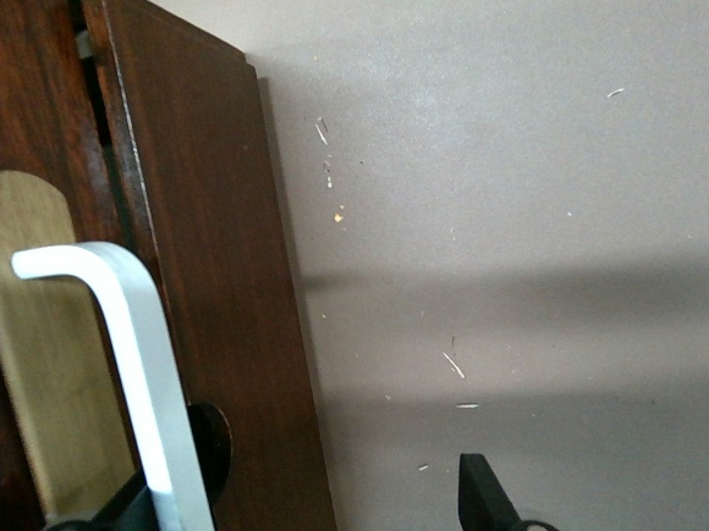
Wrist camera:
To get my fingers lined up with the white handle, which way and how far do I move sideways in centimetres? Roughly 5 cm to the left for the white handle.
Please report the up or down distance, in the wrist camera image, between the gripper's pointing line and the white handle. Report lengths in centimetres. That's 7 cm up, gripper frame.
